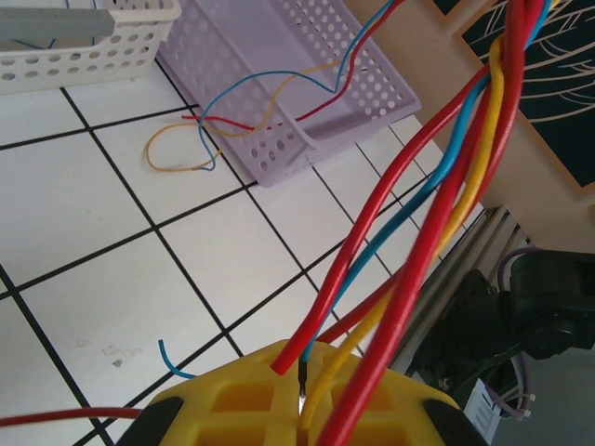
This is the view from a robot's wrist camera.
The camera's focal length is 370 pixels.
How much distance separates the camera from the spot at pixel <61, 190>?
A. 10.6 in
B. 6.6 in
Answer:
A
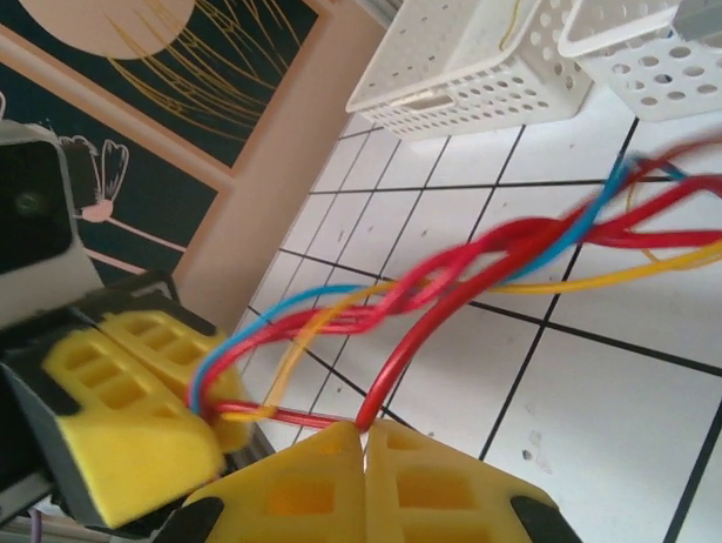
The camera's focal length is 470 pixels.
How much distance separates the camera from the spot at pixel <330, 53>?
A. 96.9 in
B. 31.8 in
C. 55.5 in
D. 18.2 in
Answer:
B
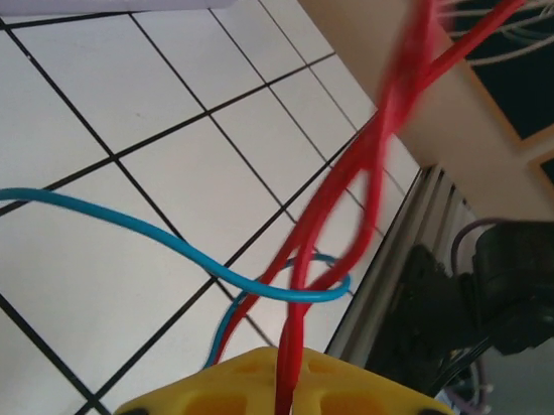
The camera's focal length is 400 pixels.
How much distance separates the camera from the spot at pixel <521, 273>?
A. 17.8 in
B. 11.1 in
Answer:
B
